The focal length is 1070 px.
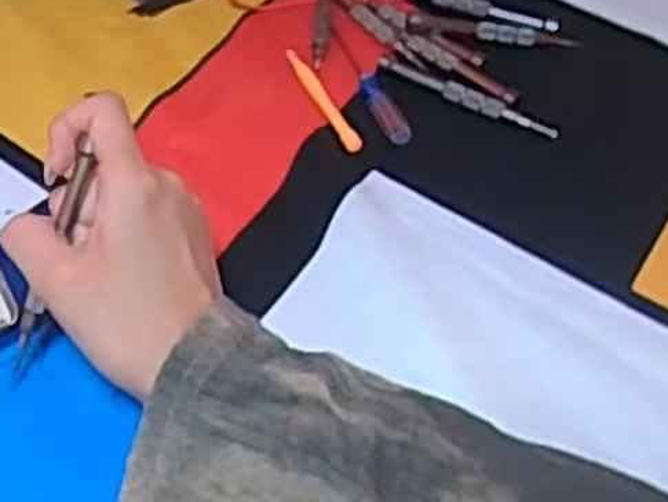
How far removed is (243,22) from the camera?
610 mm

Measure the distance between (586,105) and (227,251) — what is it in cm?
22.2

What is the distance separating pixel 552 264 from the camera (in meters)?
0.51

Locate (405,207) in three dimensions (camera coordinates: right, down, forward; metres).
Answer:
(0.035, -0.021, 0.527)

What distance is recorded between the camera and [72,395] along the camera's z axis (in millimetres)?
435

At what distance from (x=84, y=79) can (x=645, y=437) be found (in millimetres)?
337

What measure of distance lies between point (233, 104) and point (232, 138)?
0.084 ft

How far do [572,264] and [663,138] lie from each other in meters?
0.11

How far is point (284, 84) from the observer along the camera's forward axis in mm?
575

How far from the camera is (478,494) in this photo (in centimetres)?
37.2

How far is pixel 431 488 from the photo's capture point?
375mm

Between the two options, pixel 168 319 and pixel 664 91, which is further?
pixel 664 91

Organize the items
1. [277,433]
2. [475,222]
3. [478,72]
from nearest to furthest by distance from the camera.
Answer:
[277,433]
[475,222]
[478,72]

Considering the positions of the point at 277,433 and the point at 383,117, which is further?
the point at 383,117

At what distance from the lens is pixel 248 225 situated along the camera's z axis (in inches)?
20.29

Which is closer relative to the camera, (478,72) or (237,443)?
(237,443)

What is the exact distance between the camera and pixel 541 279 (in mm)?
501

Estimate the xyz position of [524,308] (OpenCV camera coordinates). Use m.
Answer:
(0.085, 0.025, 0.486)

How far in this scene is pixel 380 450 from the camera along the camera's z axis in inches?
14.91

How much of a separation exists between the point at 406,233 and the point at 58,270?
185 mm

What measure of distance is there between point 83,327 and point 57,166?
6.8cm

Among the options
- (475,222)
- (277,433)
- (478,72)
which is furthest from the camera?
(478,72)

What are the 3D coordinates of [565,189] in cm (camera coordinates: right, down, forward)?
(11.6, -3.1, 54.8)
